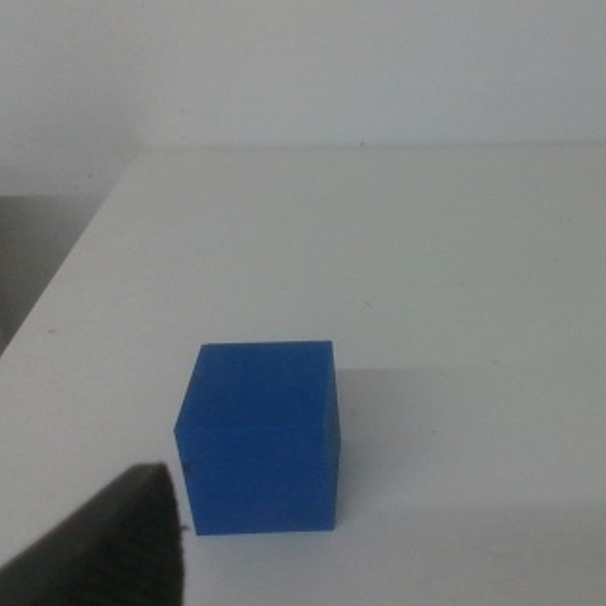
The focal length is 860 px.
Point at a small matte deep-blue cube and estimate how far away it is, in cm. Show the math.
Location: (258, 424)
Opposite edges: (254, 344), (261, 531)
Size in pixels = √((261 - 254)² + (531 - 344)²) = 187 px
Actual size ≈ 6.9 cm
Depth = focal length × actual size / size in pixels = 860 × 6.9 / 187 = 31.7 cm
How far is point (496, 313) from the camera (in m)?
0.443
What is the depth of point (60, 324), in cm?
44.6
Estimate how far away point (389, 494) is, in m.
0.336
